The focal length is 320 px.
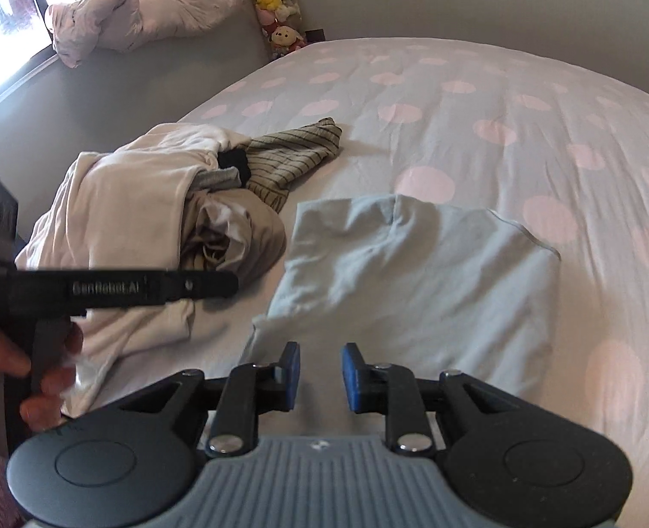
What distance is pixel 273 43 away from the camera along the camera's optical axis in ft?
5.51

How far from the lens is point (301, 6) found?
1.58m

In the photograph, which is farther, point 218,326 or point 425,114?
point 425,114

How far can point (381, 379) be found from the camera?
0.298ft

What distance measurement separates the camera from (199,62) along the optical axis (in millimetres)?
1381

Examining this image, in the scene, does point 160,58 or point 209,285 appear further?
point 160,58

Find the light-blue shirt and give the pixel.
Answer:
(417, 277)

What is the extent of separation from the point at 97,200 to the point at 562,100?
2.620 feet

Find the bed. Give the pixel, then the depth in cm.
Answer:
(477,105), 45.5 cm

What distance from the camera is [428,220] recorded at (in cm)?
27.1

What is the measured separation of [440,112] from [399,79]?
0.598 feet

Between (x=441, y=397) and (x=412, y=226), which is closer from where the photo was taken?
(x=441, y=397)

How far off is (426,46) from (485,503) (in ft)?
3.34

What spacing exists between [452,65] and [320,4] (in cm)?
152.3

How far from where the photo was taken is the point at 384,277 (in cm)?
24.2

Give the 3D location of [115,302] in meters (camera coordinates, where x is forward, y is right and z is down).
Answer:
(0.125, -0.097, 0.017)

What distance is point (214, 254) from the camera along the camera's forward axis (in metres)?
0.30

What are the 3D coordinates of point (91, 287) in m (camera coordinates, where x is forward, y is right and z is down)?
(0.114, -0.103, 0.009)

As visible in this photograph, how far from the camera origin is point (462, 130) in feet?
1.34
